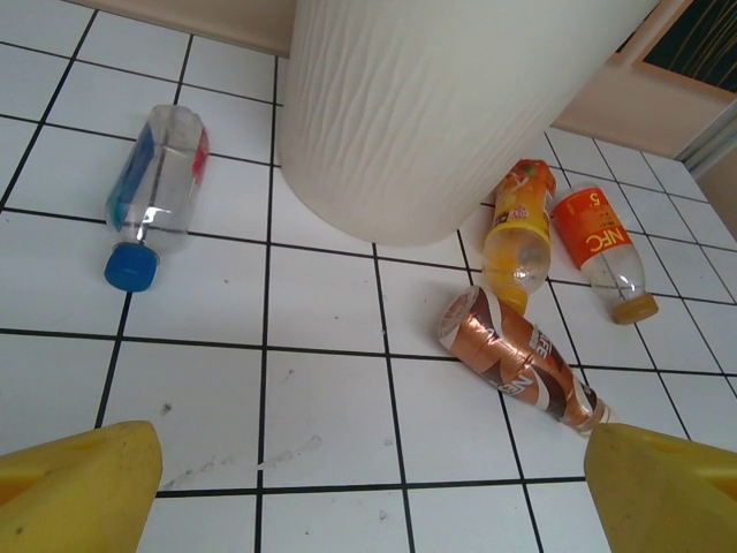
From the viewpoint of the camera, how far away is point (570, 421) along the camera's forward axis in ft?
1.214

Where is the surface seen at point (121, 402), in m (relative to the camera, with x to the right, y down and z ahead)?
(-0.157, 0.079, 0.289)

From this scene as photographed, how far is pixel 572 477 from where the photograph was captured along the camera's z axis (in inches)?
14.33

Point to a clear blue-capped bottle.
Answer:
(157, 186)

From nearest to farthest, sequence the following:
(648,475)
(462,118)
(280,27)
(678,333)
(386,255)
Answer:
(648,475) → (462,118) → (386,255) → (678,333) → (280,27)

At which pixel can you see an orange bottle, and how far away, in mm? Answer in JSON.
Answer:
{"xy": [599, 247], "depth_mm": 480}

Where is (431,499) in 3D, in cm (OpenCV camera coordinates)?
(4.6, 15.5, 31.8)

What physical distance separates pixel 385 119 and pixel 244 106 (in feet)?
0.763

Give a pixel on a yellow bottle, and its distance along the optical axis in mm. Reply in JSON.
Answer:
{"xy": [517, 236], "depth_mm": 434}

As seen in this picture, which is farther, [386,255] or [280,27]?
[280,27]

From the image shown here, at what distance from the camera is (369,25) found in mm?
281

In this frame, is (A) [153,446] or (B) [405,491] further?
(B) [405,491]

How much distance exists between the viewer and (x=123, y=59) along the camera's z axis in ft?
1.546

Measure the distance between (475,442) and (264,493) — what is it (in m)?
0.164

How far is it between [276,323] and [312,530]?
148mm

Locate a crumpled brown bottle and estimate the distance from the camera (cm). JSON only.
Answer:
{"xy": [518, 363], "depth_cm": 35.0}

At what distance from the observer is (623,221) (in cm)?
60.9

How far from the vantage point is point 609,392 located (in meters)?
0.428

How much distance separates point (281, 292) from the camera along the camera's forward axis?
374 millimetres

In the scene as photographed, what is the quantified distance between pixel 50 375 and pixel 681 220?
77.7 cm

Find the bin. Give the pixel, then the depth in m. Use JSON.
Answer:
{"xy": [426, 104], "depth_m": 0.303}

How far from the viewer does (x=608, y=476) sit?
86 millimetres
